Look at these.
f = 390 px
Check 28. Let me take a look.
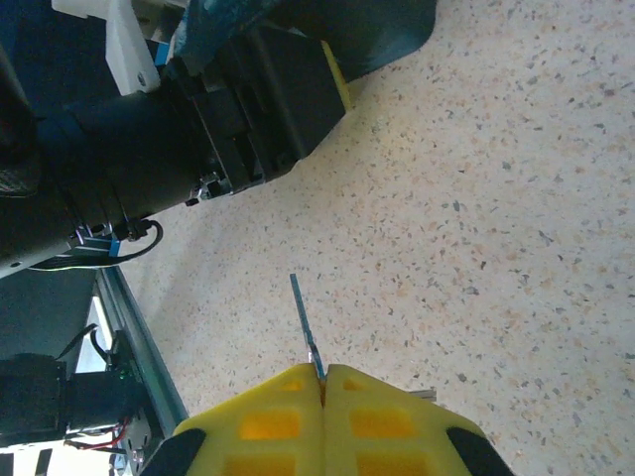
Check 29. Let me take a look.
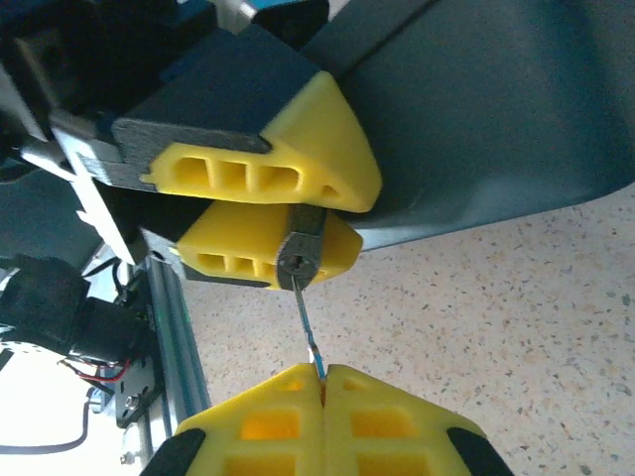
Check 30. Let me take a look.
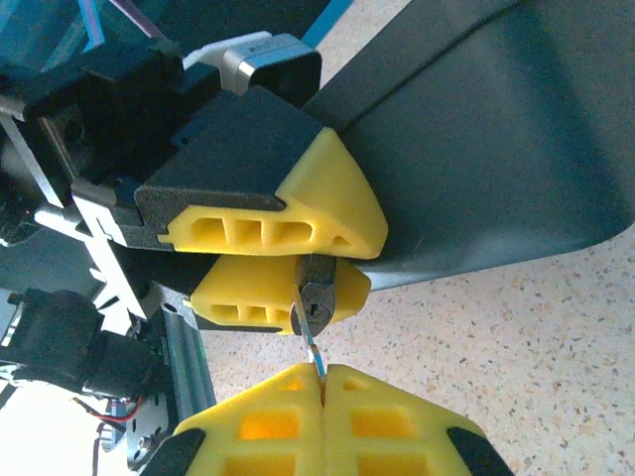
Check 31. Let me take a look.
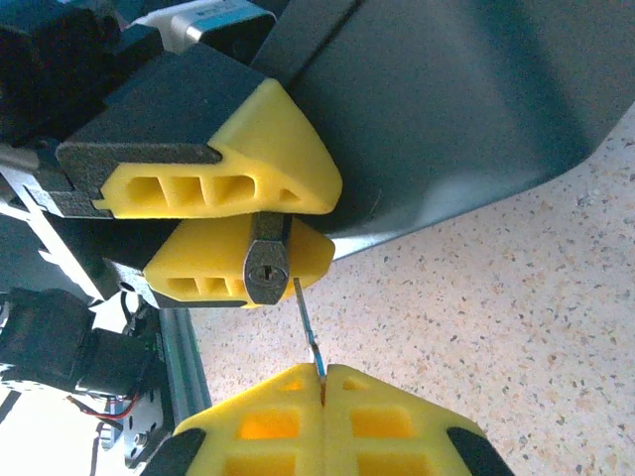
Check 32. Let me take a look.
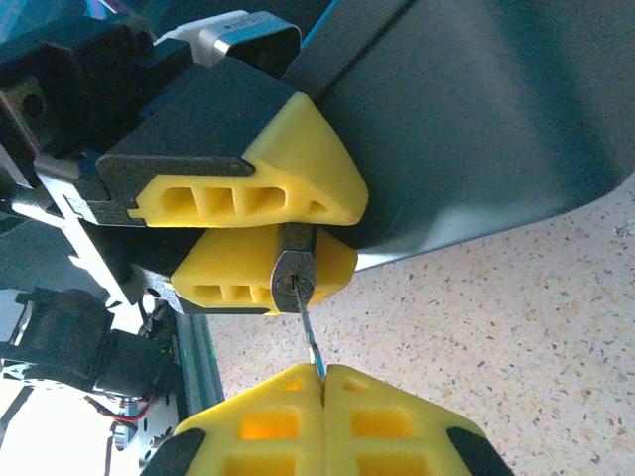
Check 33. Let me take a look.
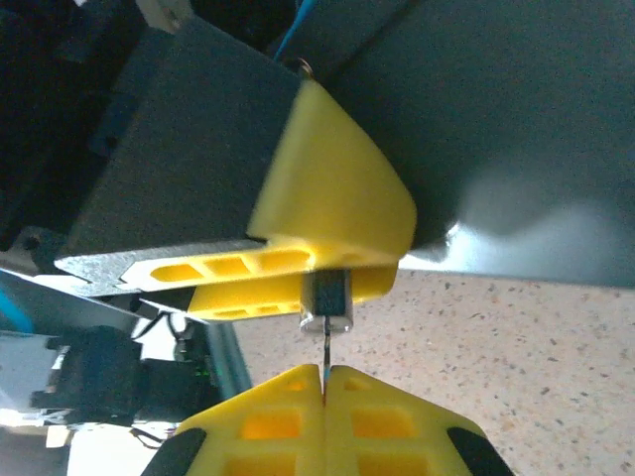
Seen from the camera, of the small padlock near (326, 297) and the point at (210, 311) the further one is the point at (210, 311).
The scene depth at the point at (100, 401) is 13in.
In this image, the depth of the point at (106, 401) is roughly 13in.
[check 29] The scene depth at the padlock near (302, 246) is 5in.
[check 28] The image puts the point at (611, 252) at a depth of 5in.
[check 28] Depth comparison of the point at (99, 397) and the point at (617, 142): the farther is the point at (99, 397).
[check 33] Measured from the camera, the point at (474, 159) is 3in away.
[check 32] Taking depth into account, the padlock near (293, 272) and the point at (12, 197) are 4in apart.
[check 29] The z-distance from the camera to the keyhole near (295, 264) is 5in.
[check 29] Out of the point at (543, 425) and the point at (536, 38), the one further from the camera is the point at (543, 425).
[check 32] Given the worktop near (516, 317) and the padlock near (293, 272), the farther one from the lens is the worktop.
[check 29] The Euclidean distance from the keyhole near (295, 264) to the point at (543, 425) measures 6in.
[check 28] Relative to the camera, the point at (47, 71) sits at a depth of 22in.
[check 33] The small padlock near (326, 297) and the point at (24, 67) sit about 3in from each other.
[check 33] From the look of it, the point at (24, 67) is 3in from the camera.
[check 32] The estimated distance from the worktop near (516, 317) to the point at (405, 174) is 5in.
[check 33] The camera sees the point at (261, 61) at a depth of 3in.
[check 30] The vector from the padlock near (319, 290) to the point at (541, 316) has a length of 6in.
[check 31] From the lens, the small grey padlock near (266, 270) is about 5in away.
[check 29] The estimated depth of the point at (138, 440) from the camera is 15in.
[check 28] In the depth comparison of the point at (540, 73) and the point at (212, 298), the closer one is the point at (540, 73).
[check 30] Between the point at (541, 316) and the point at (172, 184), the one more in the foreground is the point at (172, 184).
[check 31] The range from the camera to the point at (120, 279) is 5in.
